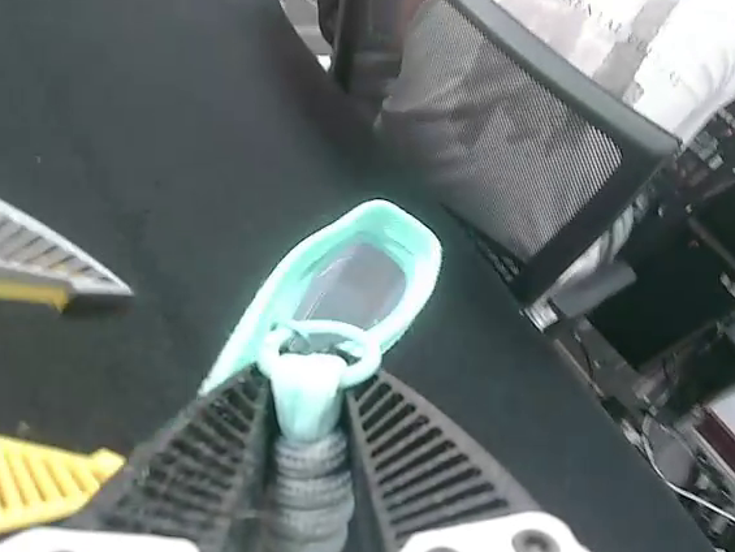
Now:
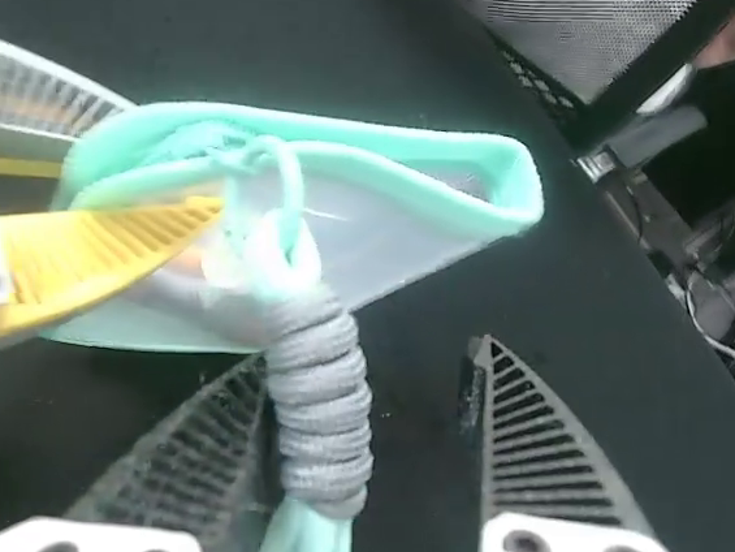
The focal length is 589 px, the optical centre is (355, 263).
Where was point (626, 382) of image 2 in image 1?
[592, 527]
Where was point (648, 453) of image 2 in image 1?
out of view
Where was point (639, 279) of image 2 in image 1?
[591, 422]
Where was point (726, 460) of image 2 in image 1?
out of view
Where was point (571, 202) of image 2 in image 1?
[521, 349]
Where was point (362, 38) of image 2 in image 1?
[323, 206]
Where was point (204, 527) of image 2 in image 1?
on the gripper
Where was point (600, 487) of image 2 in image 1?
on the gripper
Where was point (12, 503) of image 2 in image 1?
out of view
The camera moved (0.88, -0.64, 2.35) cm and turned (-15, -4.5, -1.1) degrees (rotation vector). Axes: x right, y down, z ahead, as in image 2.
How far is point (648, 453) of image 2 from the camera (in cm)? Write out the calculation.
In image 1: out of view, so can't triangulate
Depth ≈ 40.2 cm
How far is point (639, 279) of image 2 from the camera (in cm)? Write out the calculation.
In image 1: (591, 422)
Lens distortion: small
With the camera's turn undone = (591, 422) rotated by (15, 4.5, 1.1) degrees = (635, 272)
Disparity in y = 272 - 279 = -7 px, too small to triangulate
Depth ≈ 46.7 cm
